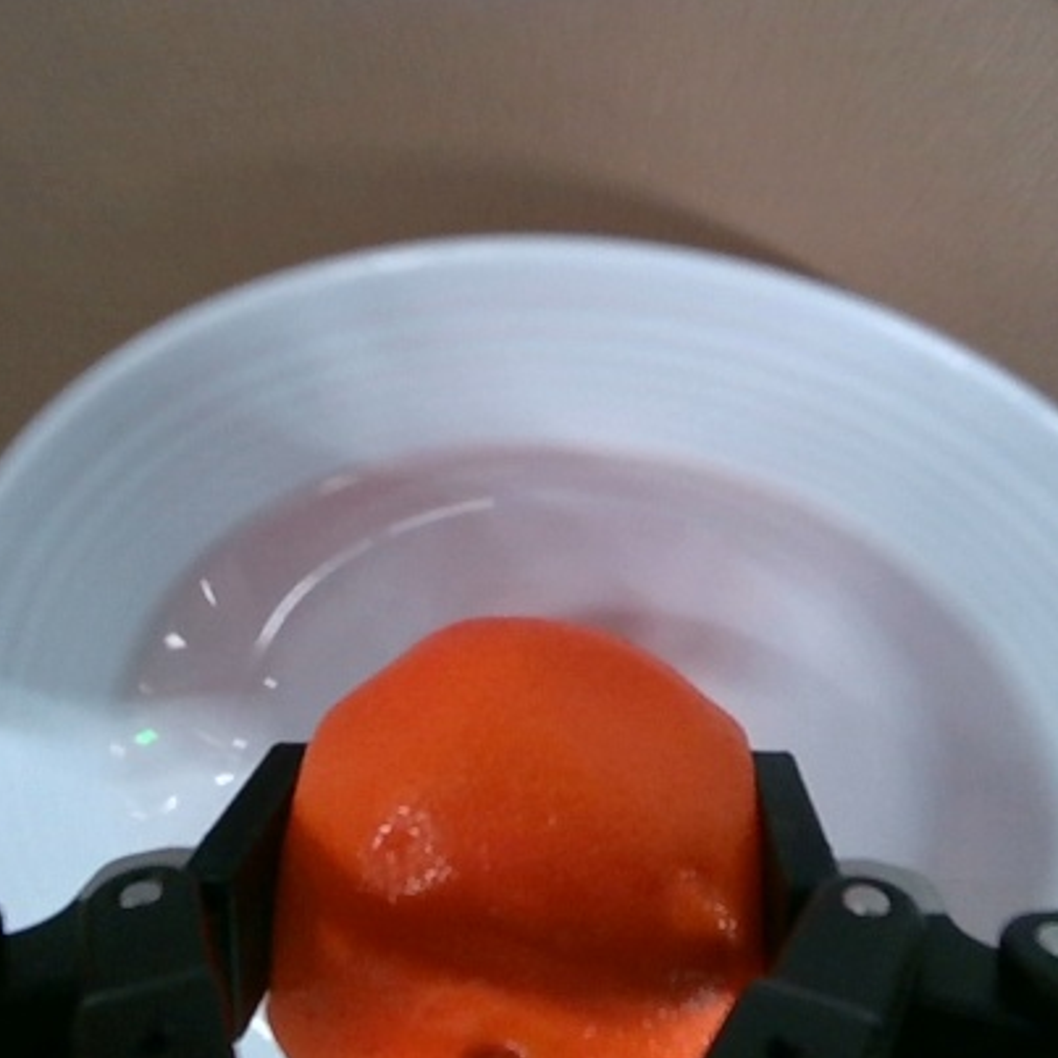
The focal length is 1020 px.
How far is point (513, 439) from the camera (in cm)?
15.8
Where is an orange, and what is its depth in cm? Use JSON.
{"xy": [521, 867], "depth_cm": 11.9}
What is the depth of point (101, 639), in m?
0.169
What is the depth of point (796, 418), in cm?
14.6
